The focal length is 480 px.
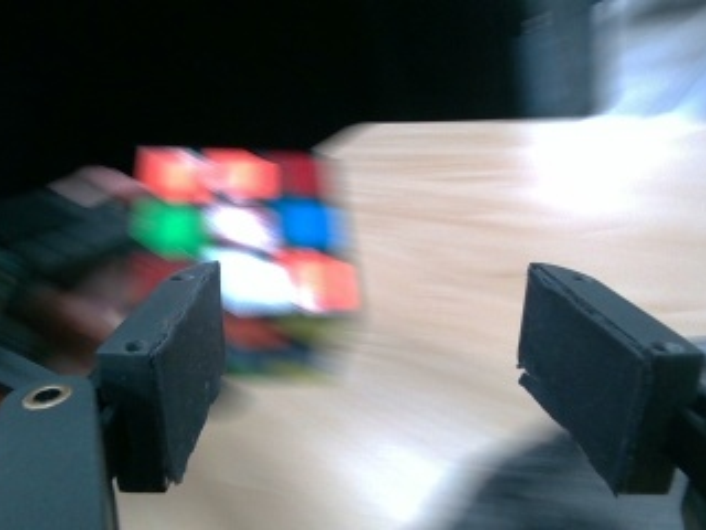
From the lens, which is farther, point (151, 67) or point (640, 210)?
point (151, 67)

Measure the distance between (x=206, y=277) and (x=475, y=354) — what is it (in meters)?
0.23

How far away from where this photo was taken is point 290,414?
0.29 meters

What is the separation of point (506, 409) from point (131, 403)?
0.728ft

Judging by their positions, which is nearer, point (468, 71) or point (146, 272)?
point (146, 272)

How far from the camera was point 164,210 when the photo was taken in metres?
0.21

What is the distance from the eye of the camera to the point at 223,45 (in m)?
1.12

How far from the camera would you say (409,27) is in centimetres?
133.6

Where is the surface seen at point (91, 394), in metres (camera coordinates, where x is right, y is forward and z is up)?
(-0.035, 0.062, -0.017)

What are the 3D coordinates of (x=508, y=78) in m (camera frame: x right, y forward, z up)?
(0.439, 1.371, 0.529)

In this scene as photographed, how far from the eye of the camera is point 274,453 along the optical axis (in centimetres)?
27.1

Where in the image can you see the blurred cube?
[243, 241]

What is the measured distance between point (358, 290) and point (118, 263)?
20.6cm

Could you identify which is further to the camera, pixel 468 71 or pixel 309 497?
pixel 468 71

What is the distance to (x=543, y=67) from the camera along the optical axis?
5.106 ft

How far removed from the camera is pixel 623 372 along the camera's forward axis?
7.1cm

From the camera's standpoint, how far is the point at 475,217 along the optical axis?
0.41m
